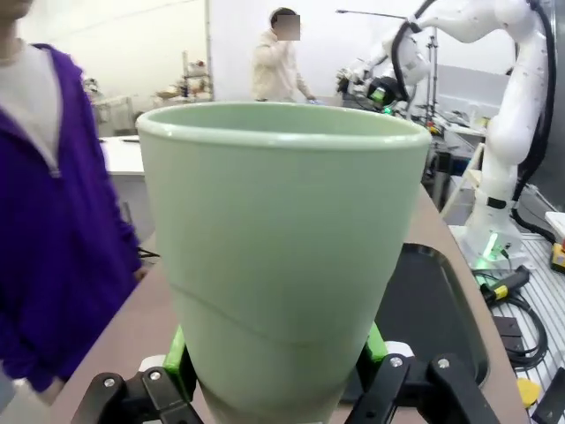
The spot at (306,123) has a depth from the camera of 114 millimeters.
In the depth comparison of the spot at (108,35) and the spot at (350,230), the closer one is the spot at (350,230).
Comparing the spot at (534,79) with the spot at (149,105), the object at greater depth is the spot at (149,105).
Looking at the spot at (203,310) and the spot at (67,168), the one further back is the spot at (67,168).
The straight-line distance between the spot at (350,230) and the spot at (306,123) is 65 millimeters.
The actual distance between the spot at (67,168) and the spot at (149,105) is close to 4147 millimeters.
The spot at (534,79) and the spot at (203,310) sit about 816 millimeters from each other.
